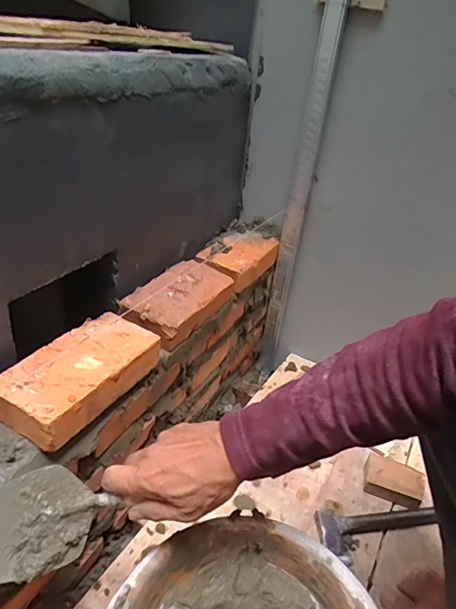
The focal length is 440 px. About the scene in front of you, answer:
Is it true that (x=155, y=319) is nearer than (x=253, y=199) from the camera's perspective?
Yes

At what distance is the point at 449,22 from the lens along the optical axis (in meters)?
0.622

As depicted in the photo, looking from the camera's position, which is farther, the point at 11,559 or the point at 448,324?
the point at 11,559

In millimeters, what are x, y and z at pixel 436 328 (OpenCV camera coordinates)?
(160, 18, 334)

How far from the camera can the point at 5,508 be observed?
0.399 meters

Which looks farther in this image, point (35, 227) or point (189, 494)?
point (35, 227)

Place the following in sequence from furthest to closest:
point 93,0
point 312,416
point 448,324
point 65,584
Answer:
point 93,0 > point 65,584 > point 312,416 > point 448,324

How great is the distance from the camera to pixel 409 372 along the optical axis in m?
0.340

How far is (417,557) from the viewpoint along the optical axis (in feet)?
2.084

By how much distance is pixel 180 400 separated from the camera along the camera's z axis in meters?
0.707

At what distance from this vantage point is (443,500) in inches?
18.27

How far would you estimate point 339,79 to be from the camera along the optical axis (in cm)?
77.2

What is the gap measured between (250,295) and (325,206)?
0.734 ft

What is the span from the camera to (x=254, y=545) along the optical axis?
47.2cm

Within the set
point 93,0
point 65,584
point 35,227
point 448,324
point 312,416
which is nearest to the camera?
point 448,324

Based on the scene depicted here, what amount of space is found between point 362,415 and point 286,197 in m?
0.561

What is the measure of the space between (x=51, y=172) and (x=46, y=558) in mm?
379

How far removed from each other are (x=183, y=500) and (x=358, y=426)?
166mm

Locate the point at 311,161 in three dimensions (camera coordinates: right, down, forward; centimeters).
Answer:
(15.0, -25.6, 78.6)

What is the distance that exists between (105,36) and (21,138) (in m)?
0.245

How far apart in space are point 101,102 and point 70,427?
0.358 meters

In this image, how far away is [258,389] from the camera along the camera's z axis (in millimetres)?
896

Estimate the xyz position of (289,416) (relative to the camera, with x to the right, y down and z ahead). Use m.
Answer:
(0.053, 0.096, 0.377)
